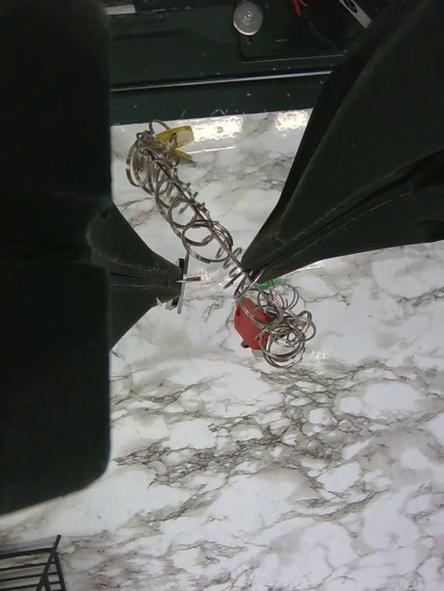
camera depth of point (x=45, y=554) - 17.5 inches
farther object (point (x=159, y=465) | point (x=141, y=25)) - point (x=159, y=465)
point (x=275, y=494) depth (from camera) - 18.5 inches
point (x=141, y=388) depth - 16.7 inches
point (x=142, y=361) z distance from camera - 16.5 inches
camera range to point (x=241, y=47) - 14.3 inches
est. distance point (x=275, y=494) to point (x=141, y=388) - 8.9 inches
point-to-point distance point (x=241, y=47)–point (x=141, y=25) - 4.0 inches
